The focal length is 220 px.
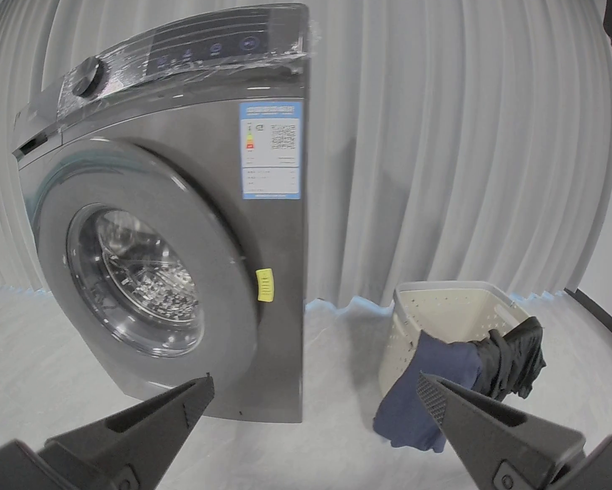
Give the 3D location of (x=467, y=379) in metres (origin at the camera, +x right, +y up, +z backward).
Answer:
(0.300, -0.241, -0.294)

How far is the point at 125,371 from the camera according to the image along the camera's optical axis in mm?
418

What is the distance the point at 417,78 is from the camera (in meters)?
0.622

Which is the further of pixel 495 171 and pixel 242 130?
pixel 495 171

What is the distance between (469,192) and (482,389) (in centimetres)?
81.4

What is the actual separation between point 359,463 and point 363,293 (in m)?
0.740

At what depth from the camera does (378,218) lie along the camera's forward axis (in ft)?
2.916

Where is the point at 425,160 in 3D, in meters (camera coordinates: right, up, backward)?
(0.479, 0.350, -0.792)

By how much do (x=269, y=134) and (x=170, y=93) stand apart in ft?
0.429

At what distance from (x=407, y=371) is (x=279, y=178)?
40.7 centimetres

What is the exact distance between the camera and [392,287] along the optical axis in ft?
3.039

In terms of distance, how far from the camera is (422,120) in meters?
0.660

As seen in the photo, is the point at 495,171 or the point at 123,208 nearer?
the point at 123,208

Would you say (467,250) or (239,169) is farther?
(467,250)

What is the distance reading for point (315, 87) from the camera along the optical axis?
26.59 inches

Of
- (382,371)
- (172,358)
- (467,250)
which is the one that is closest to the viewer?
(172,358)

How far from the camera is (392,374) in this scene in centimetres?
51.3

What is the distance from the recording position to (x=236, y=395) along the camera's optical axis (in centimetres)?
42.2

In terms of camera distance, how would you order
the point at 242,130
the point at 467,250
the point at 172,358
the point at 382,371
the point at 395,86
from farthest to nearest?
1. the point at 467,250
2. the point at 395,86
3. the point at 382,371
4. the point at 172,358
5. the point at 242,130

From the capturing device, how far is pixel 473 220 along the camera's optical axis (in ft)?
2.723

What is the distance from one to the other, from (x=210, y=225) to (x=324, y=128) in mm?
696

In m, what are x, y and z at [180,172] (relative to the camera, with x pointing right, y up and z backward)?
(-0.154, 0.092, -0.244)

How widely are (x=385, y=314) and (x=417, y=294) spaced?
17.05 inches
